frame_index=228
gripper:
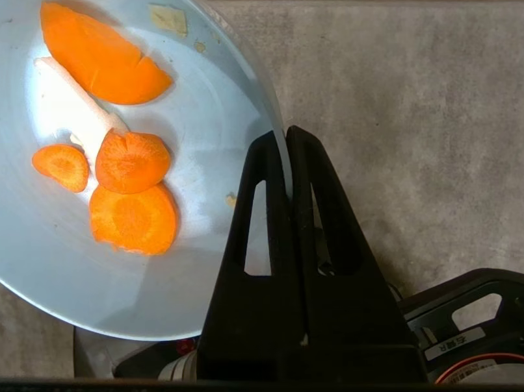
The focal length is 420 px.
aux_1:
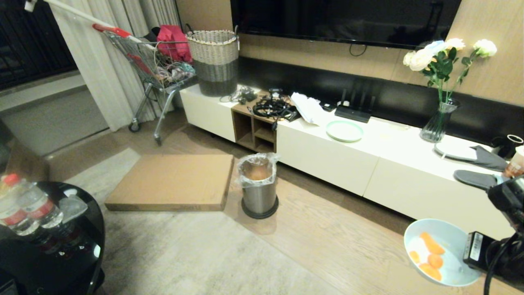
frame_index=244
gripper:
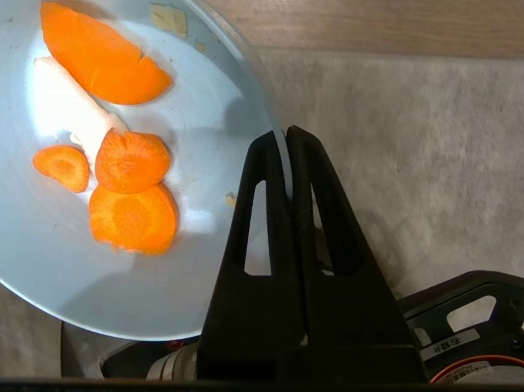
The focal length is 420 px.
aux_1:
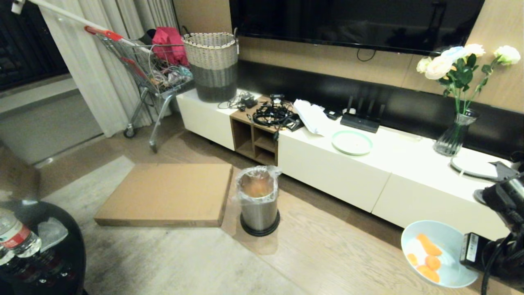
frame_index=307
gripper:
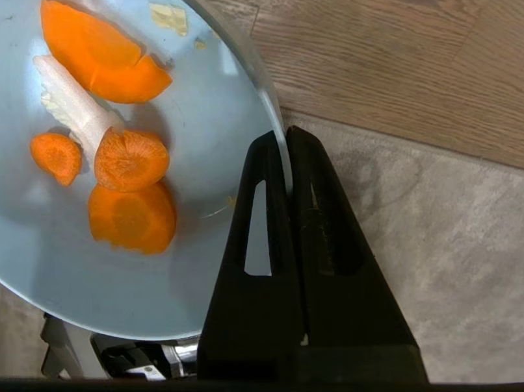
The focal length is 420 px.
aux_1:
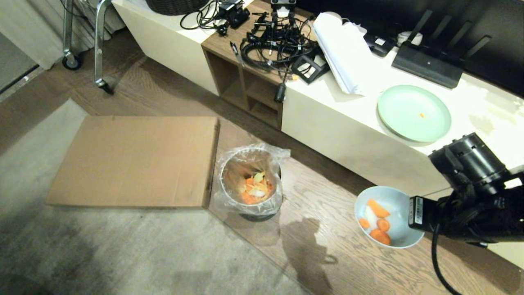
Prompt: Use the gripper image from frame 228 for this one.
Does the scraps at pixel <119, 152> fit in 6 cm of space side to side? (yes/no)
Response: Yes

